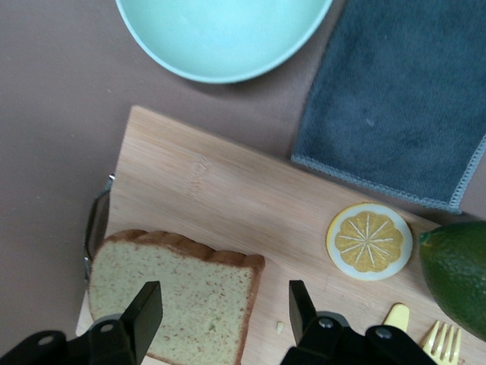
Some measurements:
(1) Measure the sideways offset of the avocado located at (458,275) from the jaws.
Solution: Best guess: 0.127 metres right.
